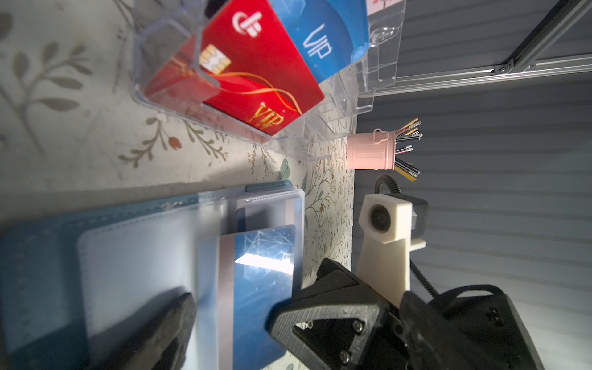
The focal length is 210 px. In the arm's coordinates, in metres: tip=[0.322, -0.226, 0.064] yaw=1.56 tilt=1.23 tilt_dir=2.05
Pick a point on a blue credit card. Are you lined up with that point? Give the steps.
Blue credit card: at (262, 289)
Where the gripper would land, going straight down: (232, 291)
Gap right in the image ≈ 0.018 m
Gap up in the image ≈ -0.006 m
Image right, in the arm's axes = (cos(yaw), sin(yaw)) = (cos(1.56), sin(1.56)) = (0.011, 1.000)
Image up, in the arm's axes = (-sin(yaw), cos(yaw)) = (-1.000, 0.011)
Move = gap right · image right + gap up · image up = 0.018 · (0.011, 1.000) + (-0.006) · (-1.000, 0.011) = (0.006, 0.018) m
Target = tip + move = (0.322, -0.226) + (0.006, 0.018) = (0.328, -0.208) m
Distance to move = √(0.006² + 0.018²) = 0.019 m
Lined up (within 0.02 m)? 0.019 < 0.02, so yes
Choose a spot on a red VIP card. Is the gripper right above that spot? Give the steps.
Red VIP card: at (256, 63)
Where the gripper would land, going straight down: (232, 291)
Gap right in the image ≈ -0.011 m (as if seen from straight overhead; perspective puts the point's pixel right of the landing spot)
Gap up in the image ≈ 0.098 m
Image right, in the arm's axes = (cos(yaw), sin(yaw)) = (cos(1.56), sin(1.56)) = (0.011, 1.000)
Image up, in the arm's axes = (-sin(yaw), cos(yaw)) = (-1.000, 0.011)
Move = gap right · image right + gap up · image up = -0.011 · (0.011, 1.000) + 0.098 · (-1.000, 0.011) = (-0.098, -0.010) m
Target = tip + move = (0.322, -0.226) + (-0.098, -0.010) = (0.224, -0.236) m
Distance to move = √((-0.098)² + (-0.010)²) = 0.099 m
Lined up (within 0.02 m)? 0.099 ≥ 0.02, so no
